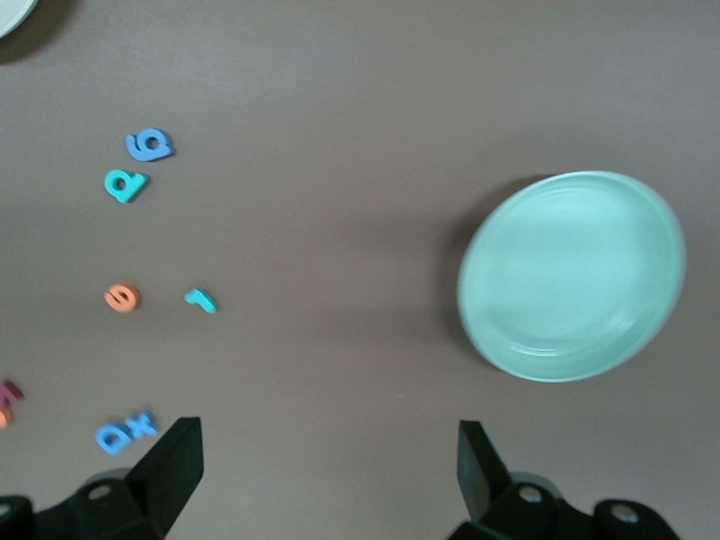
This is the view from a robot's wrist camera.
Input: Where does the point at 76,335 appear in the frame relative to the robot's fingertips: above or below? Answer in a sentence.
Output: In the frame, the point at 76,335 is above the robot's fingertips.
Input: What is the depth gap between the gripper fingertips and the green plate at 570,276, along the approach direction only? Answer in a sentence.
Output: To be level with the green plate at 570,276, the gripper must still advance 0.242 m.
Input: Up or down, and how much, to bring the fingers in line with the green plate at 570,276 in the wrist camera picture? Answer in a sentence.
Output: In the tool frame, the up-or-down offset from the tool line to the green plate at 570,276 is 0.028 m up.
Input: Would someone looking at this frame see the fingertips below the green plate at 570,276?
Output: Yes.
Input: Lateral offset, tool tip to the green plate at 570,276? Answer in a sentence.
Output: The lateral offset of the green plate at 570,276 from the gripper fingertips is 0.206 m to the right.
